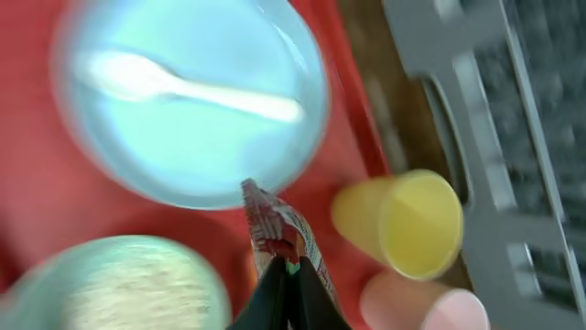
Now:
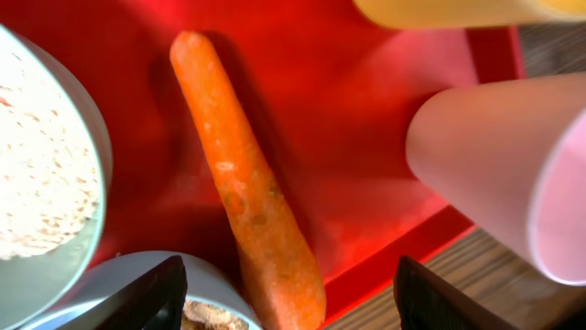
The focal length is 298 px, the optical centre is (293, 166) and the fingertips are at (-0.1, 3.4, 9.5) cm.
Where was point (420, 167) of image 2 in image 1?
[369, 315]
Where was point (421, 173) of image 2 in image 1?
[369, 320]
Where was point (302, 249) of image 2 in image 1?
out of view
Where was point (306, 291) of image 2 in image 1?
out of view
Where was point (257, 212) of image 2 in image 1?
out of view
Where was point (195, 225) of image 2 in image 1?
out of view
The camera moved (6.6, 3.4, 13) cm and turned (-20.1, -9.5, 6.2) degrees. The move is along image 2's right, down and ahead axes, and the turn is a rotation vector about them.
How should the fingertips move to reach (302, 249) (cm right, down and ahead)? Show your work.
Same point in image 1: out of view, so can't triangulate
Estimated depth ≈ 13.3 cm
Right of the camera = (x − centre x) × depth ÷ focal length = (302 − 293) × 13.3 ÷ 298 = 0.4 cm
Down from the camera = (y − centre y) × depth ÷ focal length = (249 − 166) × 13.3 ÷ 298 = 3.7 cm
Offset = (right, down, depth) − fingertips = (0.4, 3.7, 13.3) − (-0.1, 3.4, 9.5) = (0.5, 0.3, 3.8) cm
Between the fingers? no
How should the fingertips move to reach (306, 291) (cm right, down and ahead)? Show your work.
Same point in image 1: out of view, so can't triangulate
Estimated depth ≈ 13.0 cm
Right of the camera = (x − centre x) × depth ÷ focal length = (306 − 293) × 13.0 ÷ 298 = 0.6 cm
Down from the camera = (y − centre y) × depth ÷ focal length = (291 − 166) × 13.0 ÷ 298 = 5.5 cm
Offset = (right, down, depth) − fingertips = (0.6, 5.5, 13.0) − (-0.1, 3.4, 9.5) = (0.7, 2.1, 3.5) cm
Between the fingers? no
